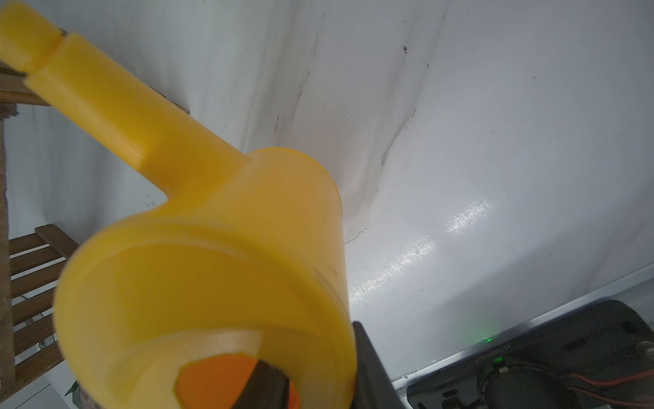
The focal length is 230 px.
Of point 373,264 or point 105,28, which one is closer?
point 373,264

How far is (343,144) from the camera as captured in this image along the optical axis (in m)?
0.211

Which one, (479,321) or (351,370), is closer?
(351,370)

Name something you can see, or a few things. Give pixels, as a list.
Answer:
- yellow watering can [212,248]

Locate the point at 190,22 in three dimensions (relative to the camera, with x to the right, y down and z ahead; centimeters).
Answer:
(-12.7, -17.1, 22.9)

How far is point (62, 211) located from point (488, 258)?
58.5cm

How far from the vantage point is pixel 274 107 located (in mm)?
223

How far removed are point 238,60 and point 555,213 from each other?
29.9 centimetres

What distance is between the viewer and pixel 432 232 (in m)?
0.206

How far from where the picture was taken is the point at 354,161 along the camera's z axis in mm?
212

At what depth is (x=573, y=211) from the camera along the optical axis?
6.78 inches

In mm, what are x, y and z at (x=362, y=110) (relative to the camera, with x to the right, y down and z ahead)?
(39, -77, 201)

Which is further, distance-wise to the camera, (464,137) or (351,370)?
(464,137)

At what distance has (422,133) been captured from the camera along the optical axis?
0.191 m

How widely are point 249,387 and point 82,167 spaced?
0.426 m

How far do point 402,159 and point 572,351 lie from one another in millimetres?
202

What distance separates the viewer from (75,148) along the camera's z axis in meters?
0.323

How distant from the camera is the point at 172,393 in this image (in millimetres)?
75
